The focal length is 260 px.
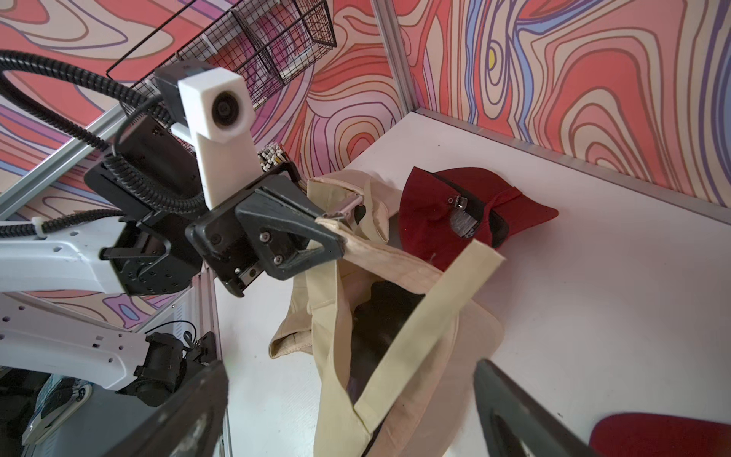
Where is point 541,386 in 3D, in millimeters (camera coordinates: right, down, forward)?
(219, 171, 297)

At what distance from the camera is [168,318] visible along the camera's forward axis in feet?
2.222

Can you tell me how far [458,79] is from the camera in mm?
573

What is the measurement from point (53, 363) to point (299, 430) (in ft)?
1.088

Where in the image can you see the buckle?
(348, 208)

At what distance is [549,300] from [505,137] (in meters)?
0.346

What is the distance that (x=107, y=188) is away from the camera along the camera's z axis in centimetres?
18.6

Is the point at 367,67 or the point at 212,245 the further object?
the point at 367,67

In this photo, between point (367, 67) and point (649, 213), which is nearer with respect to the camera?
point (649, 213)

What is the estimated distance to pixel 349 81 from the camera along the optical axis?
0.661 m

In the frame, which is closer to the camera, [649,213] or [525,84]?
[649,213]

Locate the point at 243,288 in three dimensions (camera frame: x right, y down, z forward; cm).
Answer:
(-8.9, 4.6, 20.8)

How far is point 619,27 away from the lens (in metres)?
0.316

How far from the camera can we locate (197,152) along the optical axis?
0.165m

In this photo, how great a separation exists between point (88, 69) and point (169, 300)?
0.521 metres

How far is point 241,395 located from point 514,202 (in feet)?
1.842

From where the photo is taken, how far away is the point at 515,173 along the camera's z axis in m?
0.473

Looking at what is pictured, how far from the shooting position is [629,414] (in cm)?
25.1
